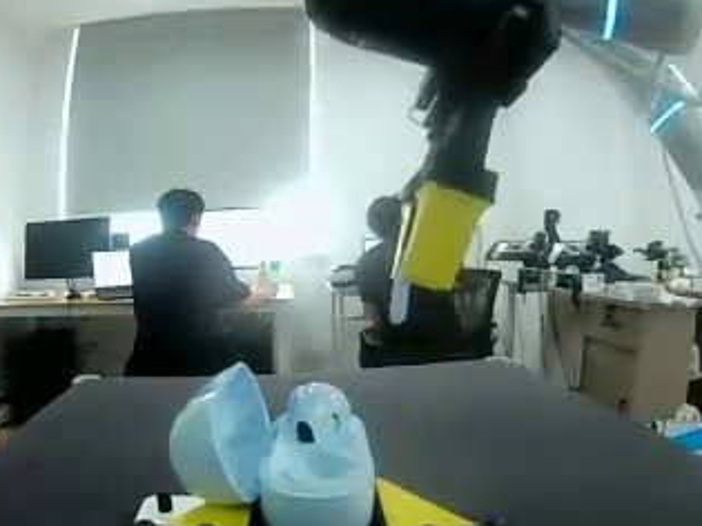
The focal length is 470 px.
**Question:** how far apart pixel (121, 215) and pixel (108, 125)
(Unit: feet) No need to be exact.
**Answer:** ~2 feet

**Question:** closer one? pixel (74, 223) / the drawn grey blind at (186, 108)
**Answer:** It's pixel (74, 223).

**Question:** In this image, is pixel (108, 125) over 13 feet away from the camera? Answer yes or no.
**Answer:** no

**Question:** distance from the drawn grey blind at (186, 108) to pixel (431, 393)? (Unit: feet) No need to be exact.
**Answer:** Somewhere around 8 feet.

**Question:** How far is pixel (547, 348) away from pixel (74, 223)? (Unit: feet) No need to be exact.
**Answer:** 8 feet or so.

**Question:** Give me the range from the camera to pixel (121, 215). (Unit: feet) No need to be exact.
**Answer:** Maybe 8 feet.

